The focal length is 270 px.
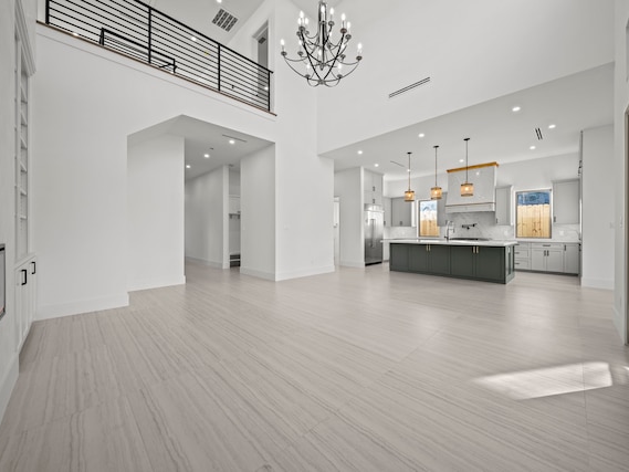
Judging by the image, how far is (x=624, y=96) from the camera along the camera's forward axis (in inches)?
99.0

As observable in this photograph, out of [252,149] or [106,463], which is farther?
[252,149]

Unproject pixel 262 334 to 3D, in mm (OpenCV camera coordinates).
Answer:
(-559, 1081, 2957)

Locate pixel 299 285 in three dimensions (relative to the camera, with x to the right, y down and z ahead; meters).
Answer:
(-0.31, 1.06, 5.67)

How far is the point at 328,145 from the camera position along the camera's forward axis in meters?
6.81

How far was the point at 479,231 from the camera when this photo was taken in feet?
27.8

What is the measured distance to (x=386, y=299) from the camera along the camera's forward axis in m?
4.37

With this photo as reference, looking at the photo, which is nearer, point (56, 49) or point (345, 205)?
point (56, 49)

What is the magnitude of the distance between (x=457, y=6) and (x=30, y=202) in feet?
22.9

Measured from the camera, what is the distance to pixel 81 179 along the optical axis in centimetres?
386

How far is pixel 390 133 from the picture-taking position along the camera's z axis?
5482 millimetres

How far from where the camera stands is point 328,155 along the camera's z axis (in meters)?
7.28

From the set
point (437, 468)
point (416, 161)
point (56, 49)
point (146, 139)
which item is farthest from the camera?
point (416, 161)

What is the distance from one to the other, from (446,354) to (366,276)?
170 inches

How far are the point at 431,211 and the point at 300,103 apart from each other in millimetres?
6113

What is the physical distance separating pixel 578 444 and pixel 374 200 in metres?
8.13

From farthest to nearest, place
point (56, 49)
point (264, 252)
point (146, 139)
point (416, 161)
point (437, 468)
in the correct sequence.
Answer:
1. point (416, 161)
2. point (264, 252)
3. point (146, 139)
4. point (56, 49)
5. point (437, 468)

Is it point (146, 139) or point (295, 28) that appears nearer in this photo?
point (146, 139)

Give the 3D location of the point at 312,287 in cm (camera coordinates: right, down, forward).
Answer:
(-2, 106, 543)

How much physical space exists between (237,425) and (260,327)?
1647mm

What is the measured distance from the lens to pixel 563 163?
271 inches

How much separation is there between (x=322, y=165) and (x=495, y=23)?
14.6ft

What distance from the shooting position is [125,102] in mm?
4249
